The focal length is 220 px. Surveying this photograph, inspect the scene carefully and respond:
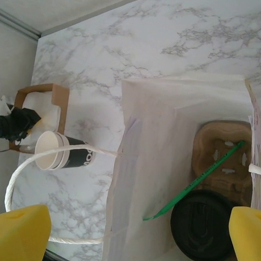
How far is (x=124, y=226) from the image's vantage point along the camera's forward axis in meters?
0.232

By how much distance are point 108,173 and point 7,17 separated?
68.1 centimetres

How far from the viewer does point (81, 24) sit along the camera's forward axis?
0.718 meters

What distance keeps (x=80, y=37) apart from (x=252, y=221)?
74.1cm

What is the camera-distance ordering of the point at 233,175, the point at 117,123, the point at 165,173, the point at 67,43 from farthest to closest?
1. the point at 67,43
2. the point at 117,123
3. the point at 233,175
4. the point at 165,173

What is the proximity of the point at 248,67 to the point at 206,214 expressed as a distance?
0.934 ft

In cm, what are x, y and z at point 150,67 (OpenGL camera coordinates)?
(4.8, 15.1, -53.1)

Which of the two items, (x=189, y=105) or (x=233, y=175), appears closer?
(x=189, y=105)

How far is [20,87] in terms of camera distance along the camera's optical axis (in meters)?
0.864

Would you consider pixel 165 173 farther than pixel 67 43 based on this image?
No

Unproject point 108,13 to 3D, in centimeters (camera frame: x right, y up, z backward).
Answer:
(-6.2, 34.3, -64.9)

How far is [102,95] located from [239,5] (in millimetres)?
376

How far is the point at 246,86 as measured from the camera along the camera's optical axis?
150 millimetres

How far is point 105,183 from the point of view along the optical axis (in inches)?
21.76

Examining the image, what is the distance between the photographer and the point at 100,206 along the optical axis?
550mm

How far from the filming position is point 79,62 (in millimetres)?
690

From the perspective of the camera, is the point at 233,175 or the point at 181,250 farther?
the point at 233,175

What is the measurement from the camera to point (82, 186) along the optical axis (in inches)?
23.50

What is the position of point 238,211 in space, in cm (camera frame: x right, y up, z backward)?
(4.2, -3.2, -8.4)

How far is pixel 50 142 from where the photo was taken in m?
0.505

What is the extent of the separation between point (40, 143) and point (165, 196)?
34.2 cm

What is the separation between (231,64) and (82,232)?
1.719ft

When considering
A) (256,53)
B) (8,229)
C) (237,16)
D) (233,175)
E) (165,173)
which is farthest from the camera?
(237,16)
